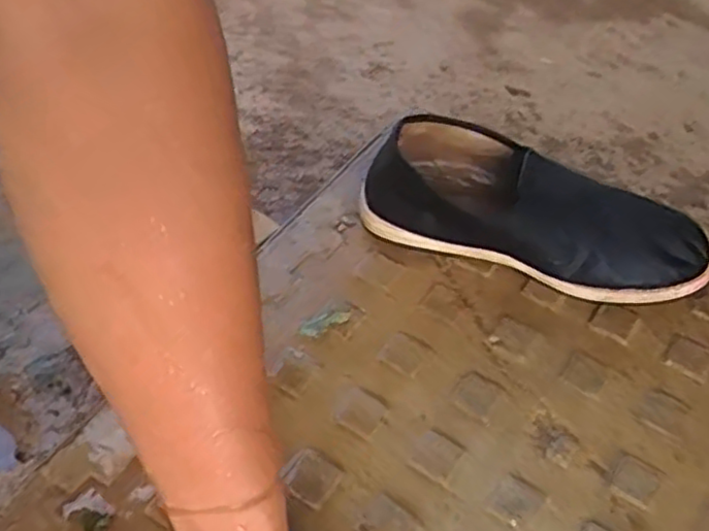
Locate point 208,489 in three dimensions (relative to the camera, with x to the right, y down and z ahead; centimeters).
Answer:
(-5.6, 8.7, 27.8)

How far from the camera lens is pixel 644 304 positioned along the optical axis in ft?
1.602

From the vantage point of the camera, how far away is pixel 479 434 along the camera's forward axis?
0.440 m

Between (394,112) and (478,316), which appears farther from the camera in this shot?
(394,112)

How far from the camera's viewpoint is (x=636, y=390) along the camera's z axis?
46.2 centimetres

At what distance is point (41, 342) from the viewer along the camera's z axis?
0.782 meters

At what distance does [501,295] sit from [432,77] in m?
0.772

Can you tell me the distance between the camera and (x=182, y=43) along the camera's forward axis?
0.774 ft

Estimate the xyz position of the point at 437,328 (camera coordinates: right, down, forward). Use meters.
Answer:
(0.058, 0.044, 0.497)

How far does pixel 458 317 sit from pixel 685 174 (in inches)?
26.01

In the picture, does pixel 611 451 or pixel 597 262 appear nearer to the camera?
pixel 611 451

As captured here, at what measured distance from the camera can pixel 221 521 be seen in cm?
28.2

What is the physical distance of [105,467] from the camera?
1.379 feet

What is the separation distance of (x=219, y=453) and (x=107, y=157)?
11.6cm

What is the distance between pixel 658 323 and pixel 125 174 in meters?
0.386

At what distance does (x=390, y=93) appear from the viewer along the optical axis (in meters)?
1.143

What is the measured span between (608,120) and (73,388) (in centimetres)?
83.7

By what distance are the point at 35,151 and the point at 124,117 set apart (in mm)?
34

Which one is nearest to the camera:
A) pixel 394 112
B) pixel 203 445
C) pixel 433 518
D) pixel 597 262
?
pixel 203 445

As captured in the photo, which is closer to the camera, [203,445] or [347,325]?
[203,445]

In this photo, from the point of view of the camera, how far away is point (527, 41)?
1.297m

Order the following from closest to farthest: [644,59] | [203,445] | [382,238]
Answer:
1. [203,445]
2. [382,238]
3. [644,59]

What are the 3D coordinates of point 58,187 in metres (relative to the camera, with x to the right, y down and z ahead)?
(-0.098, -0.026, 0.243)
